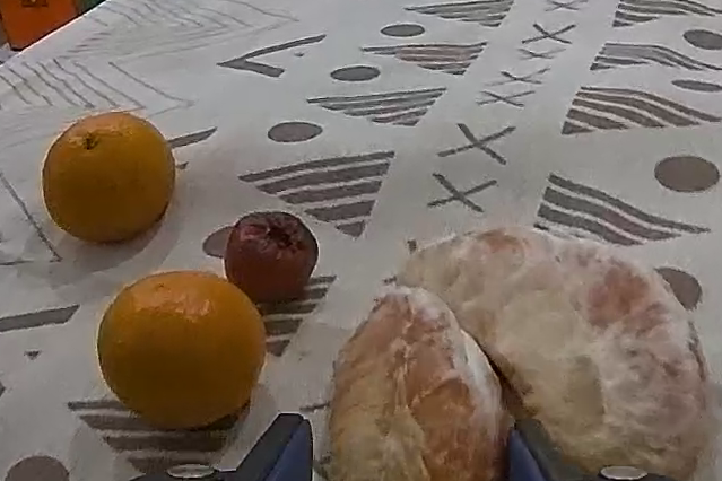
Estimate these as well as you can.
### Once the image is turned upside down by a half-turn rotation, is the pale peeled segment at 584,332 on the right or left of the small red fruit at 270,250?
left

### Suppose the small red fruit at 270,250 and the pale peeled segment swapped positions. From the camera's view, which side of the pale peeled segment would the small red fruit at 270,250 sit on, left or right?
right

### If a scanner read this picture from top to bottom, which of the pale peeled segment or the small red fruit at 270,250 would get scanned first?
the small red fruit

